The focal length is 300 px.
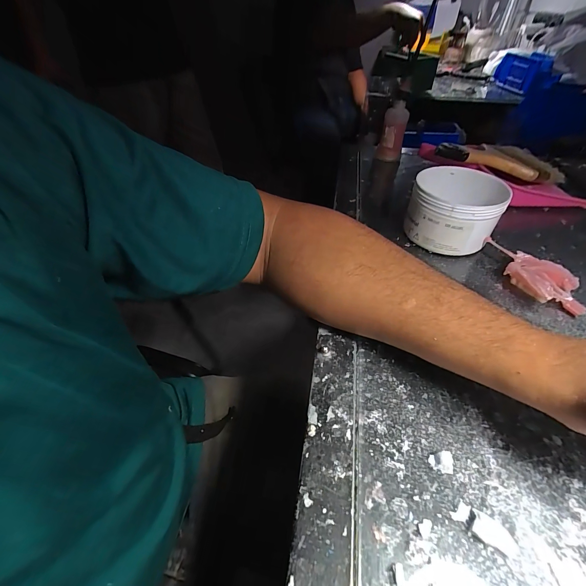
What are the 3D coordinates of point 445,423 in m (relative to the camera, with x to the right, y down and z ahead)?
(0.101, 0.086, 0.201)

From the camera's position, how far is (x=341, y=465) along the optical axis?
0.18 metres

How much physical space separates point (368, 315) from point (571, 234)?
319 mm

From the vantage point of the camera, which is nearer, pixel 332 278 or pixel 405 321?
pixel 405 321

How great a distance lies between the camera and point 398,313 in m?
0.20

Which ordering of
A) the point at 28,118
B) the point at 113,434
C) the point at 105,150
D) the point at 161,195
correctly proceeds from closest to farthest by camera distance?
the point at 28,118
the point at 105,150
the point at 161,195
the point at 113,434

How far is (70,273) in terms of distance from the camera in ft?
0.57

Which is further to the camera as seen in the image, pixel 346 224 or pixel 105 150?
pixel 346 224

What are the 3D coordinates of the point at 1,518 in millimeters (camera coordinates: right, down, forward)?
(-138, 107, 144)

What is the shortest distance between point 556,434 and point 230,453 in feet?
1.14

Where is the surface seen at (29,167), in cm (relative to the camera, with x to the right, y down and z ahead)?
(-12.4, -5.9, 14.3)

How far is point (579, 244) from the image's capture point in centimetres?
34.4

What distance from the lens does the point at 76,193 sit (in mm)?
165

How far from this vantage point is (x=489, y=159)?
0.40 meters

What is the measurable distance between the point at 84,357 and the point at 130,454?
4.02 inches

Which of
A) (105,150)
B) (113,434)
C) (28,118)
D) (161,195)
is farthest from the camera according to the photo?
(113,434)

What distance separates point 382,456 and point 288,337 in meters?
0.99

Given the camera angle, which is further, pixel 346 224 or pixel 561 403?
pixel 346 224

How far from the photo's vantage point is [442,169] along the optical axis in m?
0.35

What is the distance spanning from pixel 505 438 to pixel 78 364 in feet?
0.89

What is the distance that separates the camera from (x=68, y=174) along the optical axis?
15.9cm

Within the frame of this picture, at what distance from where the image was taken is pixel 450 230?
30.2 cm
